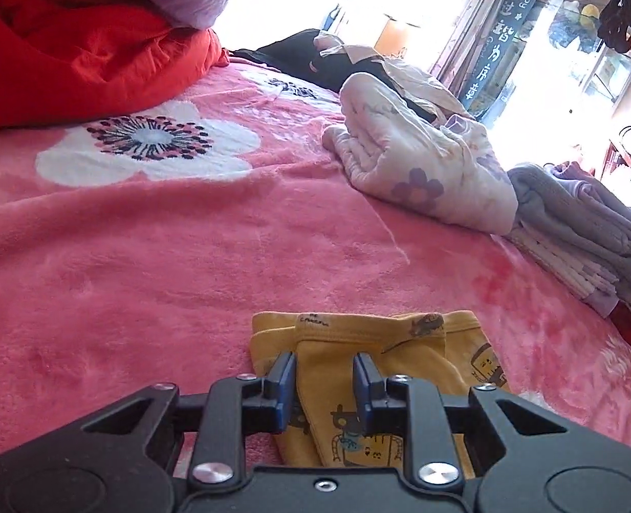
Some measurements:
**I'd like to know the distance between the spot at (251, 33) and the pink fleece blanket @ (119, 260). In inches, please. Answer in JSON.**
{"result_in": 122.2}

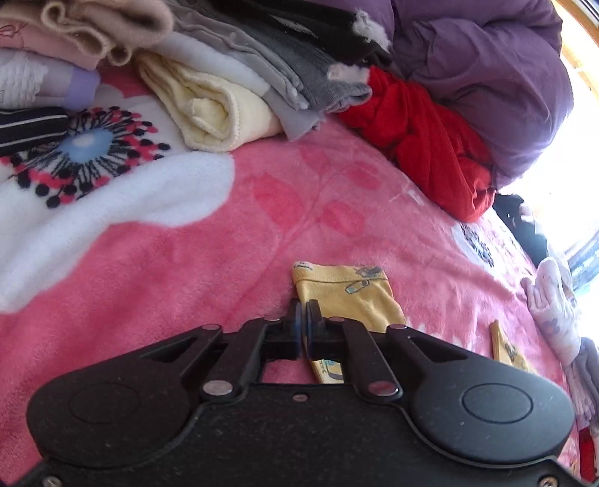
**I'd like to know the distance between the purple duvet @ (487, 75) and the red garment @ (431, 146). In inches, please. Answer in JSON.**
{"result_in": 6.8}

